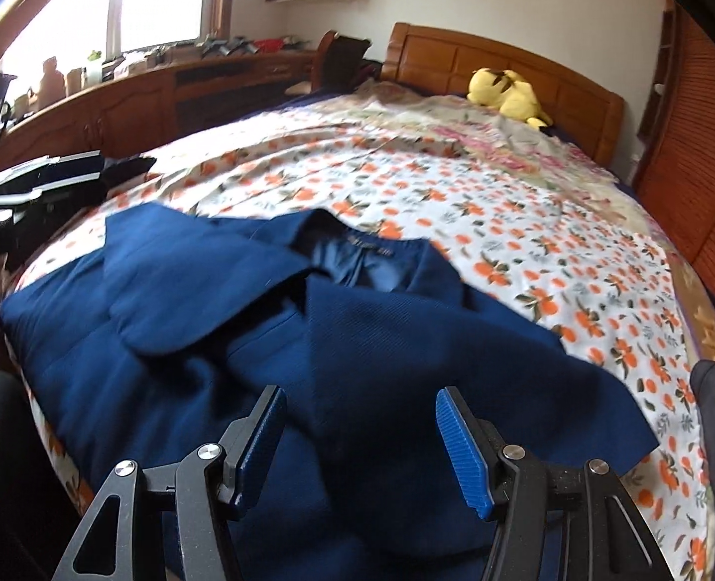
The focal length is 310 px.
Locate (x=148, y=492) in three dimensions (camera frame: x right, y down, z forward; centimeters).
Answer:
(-5.8, 5.4, 5.7)

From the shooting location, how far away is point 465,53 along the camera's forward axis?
4.424 ft

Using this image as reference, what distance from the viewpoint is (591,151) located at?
133.9 cm

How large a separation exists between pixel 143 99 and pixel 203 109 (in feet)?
1.08

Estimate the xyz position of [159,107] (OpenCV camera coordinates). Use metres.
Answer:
(-0.739, -0.702, 0.839)

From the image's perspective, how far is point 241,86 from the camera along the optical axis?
117.9 cm

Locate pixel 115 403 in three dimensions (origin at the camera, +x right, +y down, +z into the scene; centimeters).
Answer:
(-13.1, 5.8, 12.2)

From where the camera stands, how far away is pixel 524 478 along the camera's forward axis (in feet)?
0.20

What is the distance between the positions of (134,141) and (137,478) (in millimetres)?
1224

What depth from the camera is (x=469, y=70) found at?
139.7cm

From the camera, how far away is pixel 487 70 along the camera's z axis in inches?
52.15

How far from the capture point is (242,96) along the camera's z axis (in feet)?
3.99

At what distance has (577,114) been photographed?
4.160 feet

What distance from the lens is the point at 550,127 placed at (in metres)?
1.38
